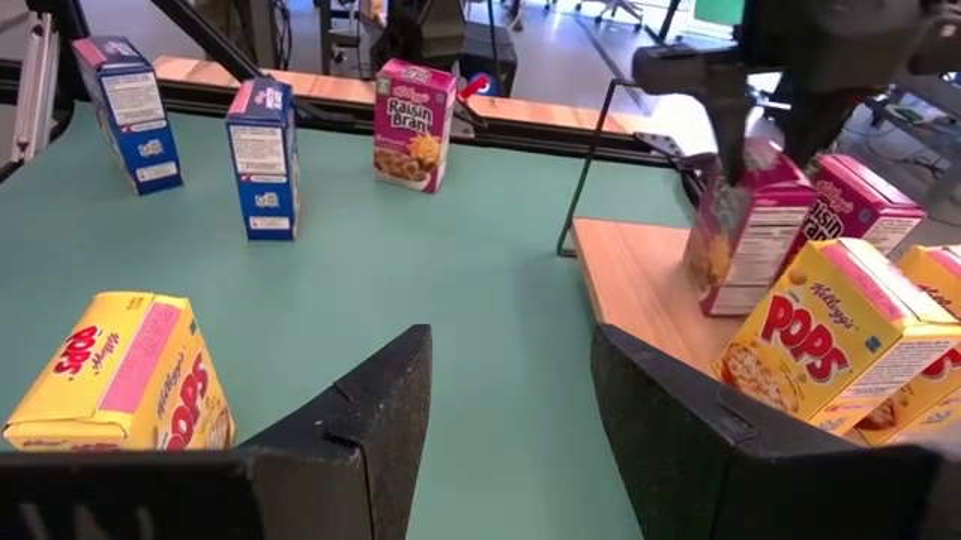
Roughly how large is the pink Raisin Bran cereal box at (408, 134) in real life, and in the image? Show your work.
Real span ≈ 12.5 cm
Edge pixels: (402, 184), (418, 67)
Span in pixels = √((418 - 402)² + (184 - 67)²) = 118 px
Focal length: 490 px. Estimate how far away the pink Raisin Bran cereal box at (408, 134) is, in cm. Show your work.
Depth = focal length · real span / span in pixels = 490 · 12.5 / 118 = 51.9 cm
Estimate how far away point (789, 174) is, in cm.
32.2
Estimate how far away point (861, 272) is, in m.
0.257
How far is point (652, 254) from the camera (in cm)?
45.1
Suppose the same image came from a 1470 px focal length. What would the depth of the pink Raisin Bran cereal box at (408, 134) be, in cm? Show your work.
Depth = focal length · real span / span in pixels = 1470 · 12.5 / 118 = 155.7 cm
